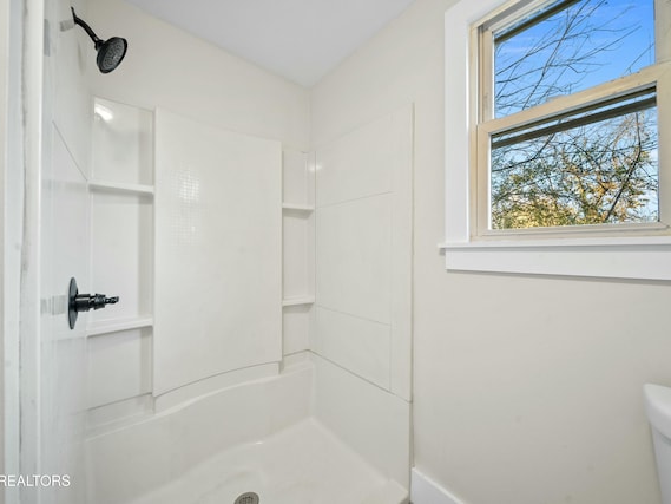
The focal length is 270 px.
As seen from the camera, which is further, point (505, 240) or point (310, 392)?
point (310, 392)

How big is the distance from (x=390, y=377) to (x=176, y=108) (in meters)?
1.63

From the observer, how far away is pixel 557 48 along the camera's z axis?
0.88 m

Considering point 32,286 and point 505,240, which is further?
point 505,240

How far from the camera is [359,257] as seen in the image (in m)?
1.40

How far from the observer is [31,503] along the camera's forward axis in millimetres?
430

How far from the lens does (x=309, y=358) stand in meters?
1.76

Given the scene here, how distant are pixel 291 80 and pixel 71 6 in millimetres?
1089

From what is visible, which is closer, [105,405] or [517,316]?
[517,316]

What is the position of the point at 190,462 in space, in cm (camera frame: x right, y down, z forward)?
(-69, 99, 131)

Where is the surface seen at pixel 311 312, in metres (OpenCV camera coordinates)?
(-0.15, 0.38, 1.75)

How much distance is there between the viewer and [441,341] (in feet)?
3.51

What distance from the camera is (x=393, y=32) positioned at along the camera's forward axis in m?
1.26

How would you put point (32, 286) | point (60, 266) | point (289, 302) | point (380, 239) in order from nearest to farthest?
point (32, 286) → point (60, 266) → point (380, 239) → point (289, 302)

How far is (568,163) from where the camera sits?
0.84 m

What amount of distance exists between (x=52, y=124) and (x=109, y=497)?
139cm

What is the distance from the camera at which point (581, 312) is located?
2.44ft

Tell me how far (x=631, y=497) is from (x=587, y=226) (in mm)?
701

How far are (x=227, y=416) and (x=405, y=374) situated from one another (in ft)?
3.13

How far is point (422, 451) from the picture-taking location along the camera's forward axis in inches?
44.4

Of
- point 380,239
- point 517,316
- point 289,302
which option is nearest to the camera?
point 517,316

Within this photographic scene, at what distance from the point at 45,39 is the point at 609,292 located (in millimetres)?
1332

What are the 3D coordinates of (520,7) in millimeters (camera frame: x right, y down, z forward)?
(629, -828, 917)
